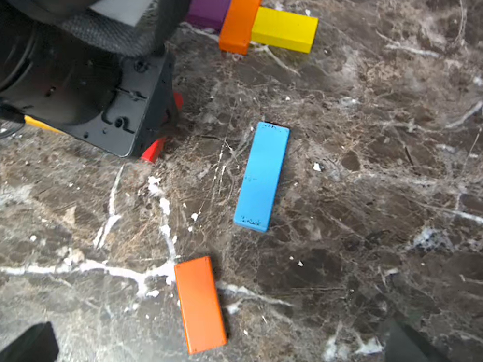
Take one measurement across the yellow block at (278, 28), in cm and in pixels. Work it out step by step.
Physical span ~ 6.0 cm
Edge pixels: (254, 23), (314, 36)
Apparent span = sqrt((314 - 254)**2 + (36 - 23)**2) = 61 px
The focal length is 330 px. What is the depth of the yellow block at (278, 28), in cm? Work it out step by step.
Depth = focal length * physical span / apparent span = 330 * 6.0 / 61 = 32.5 cm
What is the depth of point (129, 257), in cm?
27.8
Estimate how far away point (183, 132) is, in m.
0.310
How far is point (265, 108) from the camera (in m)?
0.309
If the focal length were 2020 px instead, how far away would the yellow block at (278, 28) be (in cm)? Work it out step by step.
Depth = focal length * physical span / apparent span = 2020 * 6.0 / 61 = 198.7 cm
